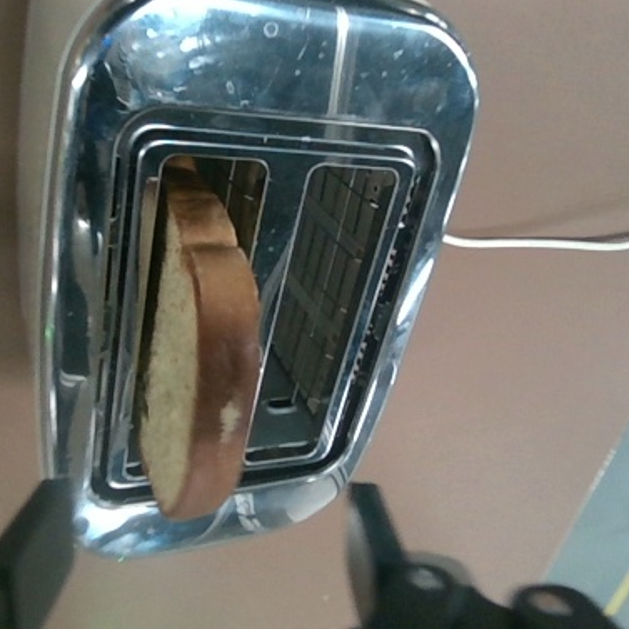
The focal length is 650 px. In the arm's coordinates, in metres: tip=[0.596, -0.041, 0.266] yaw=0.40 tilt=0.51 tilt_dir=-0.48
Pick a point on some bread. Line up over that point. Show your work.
Bread: at (199, 374)
Going straight down, the gripper lands at: (179, 421)
Gap right in the image ≈ 0.004 m
Gap up in the image ≈ 0.023 m
Image right, in the arm's axes = (cos(yaw), sin(yaw)) = (cos(0.40), sin(0.40)) = (0.921, 0.389)
Image up, in the arm's axes = (-sin(yaw), cos(yaw)) = (-0.389, 0.921)
Move = gap right * image right + gap up * image up = 0.004 * (0.921, 0.389) + 0.023 * (-0.389, 0.921) = (-0.005, 0.023) m
Goal = tip + move = (0.596, -0.041) + (-0.005, 0.023) = (0.591, -0.018) m
Length of the move = sqrt((-0.005)^2 + 0.023^2) = 0.024 m
Already lined up (within 0.02 m)? 0.024 >= 0.02, so no
